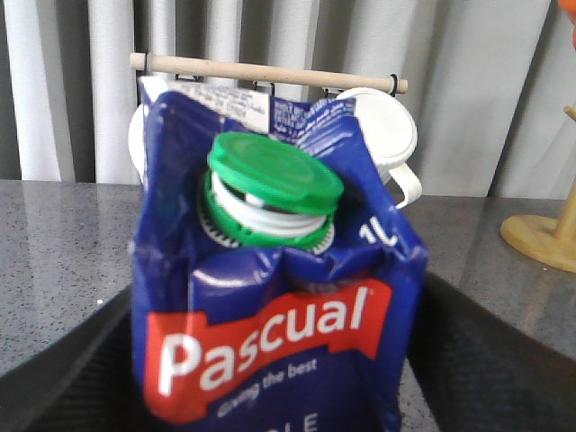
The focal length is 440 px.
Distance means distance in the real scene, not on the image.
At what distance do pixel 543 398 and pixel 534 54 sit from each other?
61.4 centimetres

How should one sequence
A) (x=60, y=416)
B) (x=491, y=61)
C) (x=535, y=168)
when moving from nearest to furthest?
(x=60, y=416) → (x=491, y=61) → (x=535, y=168)

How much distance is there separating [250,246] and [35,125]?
0.516 meters

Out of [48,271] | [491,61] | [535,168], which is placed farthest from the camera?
[535,168]

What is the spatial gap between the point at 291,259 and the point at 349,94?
0.302 metres

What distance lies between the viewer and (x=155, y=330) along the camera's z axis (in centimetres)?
6.9

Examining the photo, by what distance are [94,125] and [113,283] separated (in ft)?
0.778

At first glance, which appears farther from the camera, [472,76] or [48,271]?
[472,76]

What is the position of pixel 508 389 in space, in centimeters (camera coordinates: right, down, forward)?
(3.5, 3.1, 7.0)

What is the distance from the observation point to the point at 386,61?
525 mm

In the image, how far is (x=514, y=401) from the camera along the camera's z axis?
0.069 metres

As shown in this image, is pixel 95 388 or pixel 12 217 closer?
pixel 95 388

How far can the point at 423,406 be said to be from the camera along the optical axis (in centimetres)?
28.7

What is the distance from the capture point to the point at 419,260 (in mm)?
79

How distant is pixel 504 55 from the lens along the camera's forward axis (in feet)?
1.835

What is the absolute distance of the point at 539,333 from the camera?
15.45 inches

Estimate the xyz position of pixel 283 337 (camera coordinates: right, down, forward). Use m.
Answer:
(-0.001, 0.025, 0.078)

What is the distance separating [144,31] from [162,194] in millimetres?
457

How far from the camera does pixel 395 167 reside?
1.147ft

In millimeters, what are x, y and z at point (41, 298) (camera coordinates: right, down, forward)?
(-188, 78, 339)

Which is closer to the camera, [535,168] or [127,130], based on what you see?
[127,130]

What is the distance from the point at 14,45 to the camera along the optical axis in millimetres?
466
